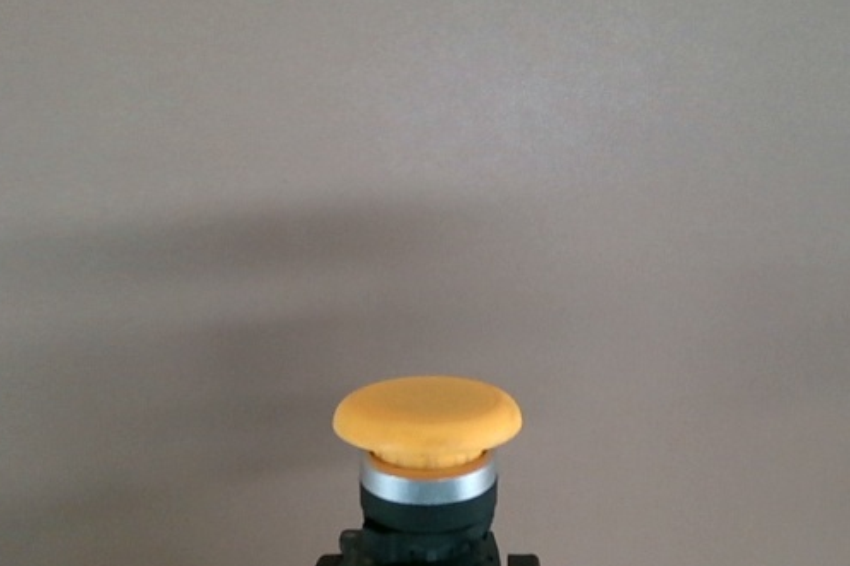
[INFO] longest extent of the orange-yellow cap at column 423, row 423: 37 mm
[INFO] depth of the orange-yellow cap at column 423, row 423: 127 mm
